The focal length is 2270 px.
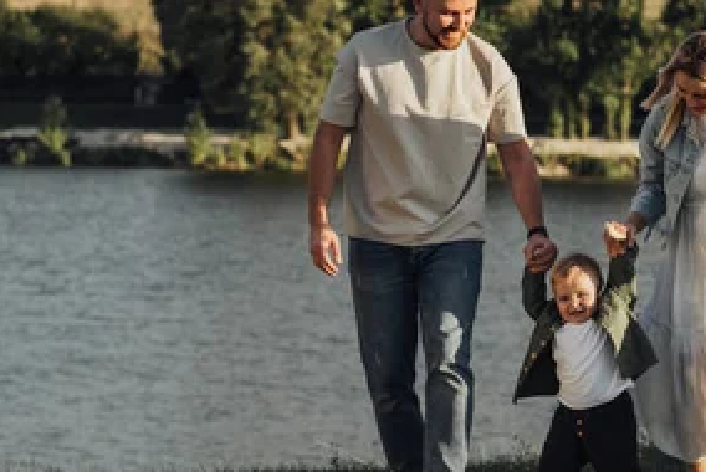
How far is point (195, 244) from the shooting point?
153 feet

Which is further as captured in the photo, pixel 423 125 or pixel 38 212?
pixel 38 212

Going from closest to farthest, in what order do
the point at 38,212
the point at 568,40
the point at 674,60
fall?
the point at 674,60 < the point at 38,212 < the point at 568,40

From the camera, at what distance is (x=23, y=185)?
63.5 meters

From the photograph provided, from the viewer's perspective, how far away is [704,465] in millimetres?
9332

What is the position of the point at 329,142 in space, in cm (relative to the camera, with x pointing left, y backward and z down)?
(10, -958, -39)

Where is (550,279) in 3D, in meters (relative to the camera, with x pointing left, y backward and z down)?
(-0.82, -9.46, 0.18)

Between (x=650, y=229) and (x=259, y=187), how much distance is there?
55.0m

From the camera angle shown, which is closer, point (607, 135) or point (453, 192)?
point (453, 192)

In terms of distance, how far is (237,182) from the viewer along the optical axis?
66202 millimetres

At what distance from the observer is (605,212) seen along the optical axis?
2191 inches

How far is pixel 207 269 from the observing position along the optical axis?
4201 centimetres

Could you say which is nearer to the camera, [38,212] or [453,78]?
[453,78]

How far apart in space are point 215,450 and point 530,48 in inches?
2193

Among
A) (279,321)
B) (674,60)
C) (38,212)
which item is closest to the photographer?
(674,60)

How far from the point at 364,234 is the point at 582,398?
1135 millimetres

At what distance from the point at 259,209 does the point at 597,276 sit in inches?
1842

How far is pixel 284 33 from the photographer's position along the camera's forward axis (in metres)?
71.0

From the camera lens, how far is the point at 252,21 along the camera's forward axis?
70.1m

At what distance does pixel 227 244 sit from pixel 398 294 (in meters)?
37.4

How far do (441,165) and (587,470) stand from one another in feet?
14.1

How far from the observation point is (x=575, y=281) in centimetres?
924

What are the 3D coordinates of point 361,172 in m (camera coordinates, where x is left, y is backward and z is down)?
(-0.04, -9.51, -0.27)
